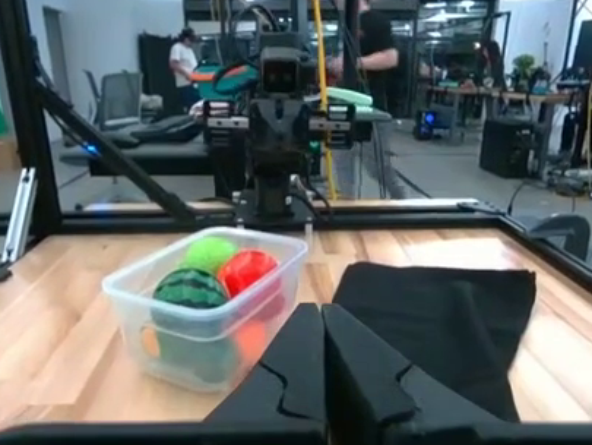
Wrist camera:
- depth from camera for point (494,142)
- 466.7 cm.
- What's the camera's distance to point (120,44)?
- 474.2 cm.
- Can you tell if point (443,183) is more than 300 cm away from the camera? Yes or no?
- Yes.
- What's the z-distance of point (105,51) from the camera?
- 476.0 cm.
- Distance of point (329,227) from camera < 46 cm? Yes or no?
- No.
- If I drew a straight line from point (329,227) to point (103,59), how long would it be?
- 478.1 cm.
